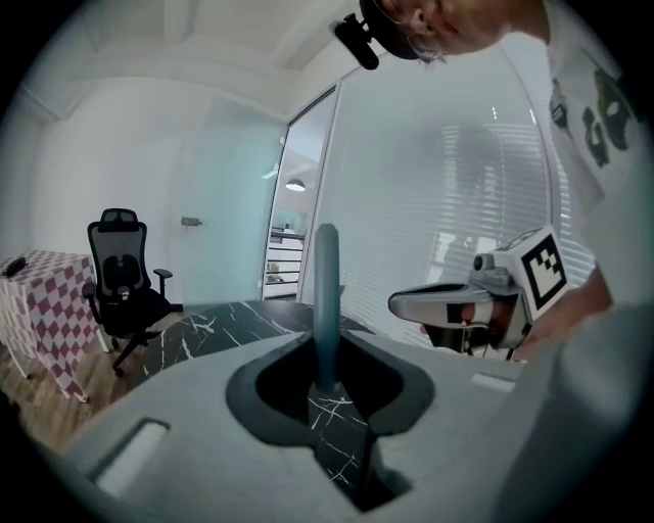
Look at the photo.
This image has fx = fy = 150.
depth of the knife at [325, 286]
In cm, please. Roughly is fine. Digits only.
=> 9
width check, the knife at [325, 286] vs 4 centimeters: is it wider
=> No
